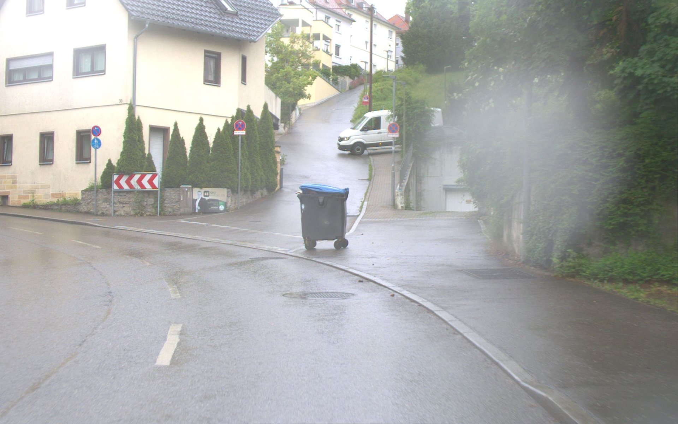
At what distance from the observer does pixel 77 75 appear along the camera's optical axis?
46.6 metres

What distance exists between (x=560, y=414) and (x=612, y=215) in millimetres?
11066

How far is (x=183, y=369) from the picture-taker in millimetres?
10322

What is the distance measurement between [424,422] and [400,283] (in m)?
9.98

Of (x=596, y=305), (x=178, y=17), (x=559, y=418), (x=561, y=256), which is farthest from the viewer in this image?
(x=178, y=17)

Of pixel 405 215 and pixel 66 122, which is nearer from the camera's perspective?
pixel 405 215

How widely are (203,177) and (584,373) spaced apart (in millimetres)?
33173

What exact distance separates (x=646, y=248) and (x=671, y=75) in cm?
339

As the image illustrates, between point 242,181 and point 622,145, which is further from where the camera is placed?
point 242,181

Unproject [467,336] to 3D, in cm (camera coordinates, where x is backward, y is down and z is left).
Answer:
(-1252, 133, -135)

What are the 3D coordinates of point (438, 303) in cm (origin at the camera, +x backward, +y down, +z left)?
(-1538, 121, -129)

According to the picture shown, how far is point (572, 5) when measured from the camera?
18.3 meters

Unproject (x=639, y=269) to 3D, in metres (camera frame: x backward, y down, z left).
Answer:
(-17.72, 0.90, -4.44)

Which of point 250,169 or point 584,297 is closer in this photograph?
point 584,297

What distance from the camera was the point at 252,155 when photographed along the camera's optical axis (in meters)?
43.3

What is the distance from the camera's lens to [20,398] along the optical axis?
8997 mm

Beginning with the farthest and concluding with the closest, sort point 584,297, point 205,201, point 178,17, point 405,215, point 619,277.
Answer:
1. point 178,17
2. point 205,201
3. point 405,215
4. point 619,277
5. point 584,297

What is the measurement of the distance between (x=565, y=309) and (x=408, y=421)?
7195mm

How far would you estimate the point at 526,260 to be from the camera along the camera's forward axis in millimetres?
21757

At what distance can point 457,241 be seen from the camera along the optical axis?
2789 centimetres

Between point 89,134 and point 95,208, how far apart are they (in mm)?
3266

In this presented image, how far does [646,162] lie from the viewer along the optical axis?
18517mm

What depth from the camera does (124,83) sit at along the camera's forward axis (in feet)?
147
